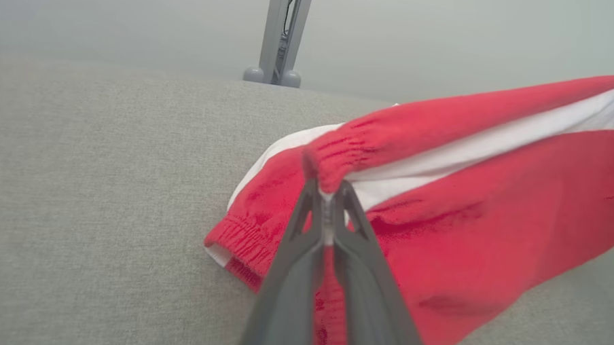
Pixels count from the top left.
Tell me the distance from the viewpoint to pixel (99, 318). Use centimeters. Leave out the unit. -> 17.1
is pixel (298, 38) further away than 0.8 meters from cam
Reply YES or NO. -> NO.
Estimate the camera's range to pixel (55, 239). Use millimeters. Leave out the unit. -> 192
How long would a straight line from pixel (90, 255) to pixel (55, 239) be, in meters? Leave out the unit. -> 0.022
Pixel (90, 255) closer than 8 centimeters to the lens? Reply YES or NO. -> NO.
